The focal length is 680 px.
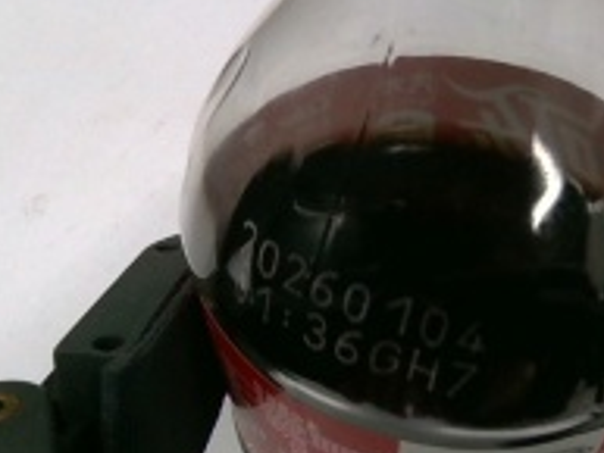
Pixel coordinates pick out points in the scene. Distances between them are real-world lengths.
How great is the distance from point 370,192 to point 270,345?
20mm

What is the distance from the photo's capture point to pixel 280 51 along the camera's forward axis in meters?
0.075

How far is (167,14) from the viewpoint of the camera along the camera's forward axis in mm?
340

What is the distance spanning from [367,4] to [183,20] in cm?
28.9

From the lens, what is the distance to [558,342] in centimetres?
6.5

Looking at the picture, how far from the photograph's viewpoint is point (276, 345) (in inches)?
2.85

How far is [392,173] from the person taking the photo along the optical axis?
6.6 centimetres

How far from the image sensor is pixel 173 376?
0.085 meters

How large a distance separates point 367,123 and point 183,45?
0.899 feet

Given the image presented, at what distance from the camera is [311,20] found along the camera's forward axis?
7.1cm

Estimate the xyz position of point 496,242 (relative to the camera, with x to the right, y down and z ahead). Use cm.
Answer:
(1.9, 0.1, 6.4)

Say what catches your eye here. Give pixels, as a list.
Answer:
- clear plastic cola bottle (461, 282)

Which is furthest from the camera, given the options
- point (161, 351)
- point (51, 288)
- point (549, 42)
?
point (51, 288)

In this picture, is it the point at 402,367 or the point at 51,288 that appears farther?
the point at 51,288

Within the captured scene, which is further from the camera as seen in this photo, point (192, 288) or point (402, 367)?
point (192, 288)

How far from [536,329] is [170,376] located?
44mm

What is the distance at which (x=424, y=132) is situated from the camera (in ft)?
0.214

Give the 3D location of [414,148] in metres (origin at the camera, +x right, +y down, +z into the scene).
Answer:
(0.011, -0.008, 0.065)
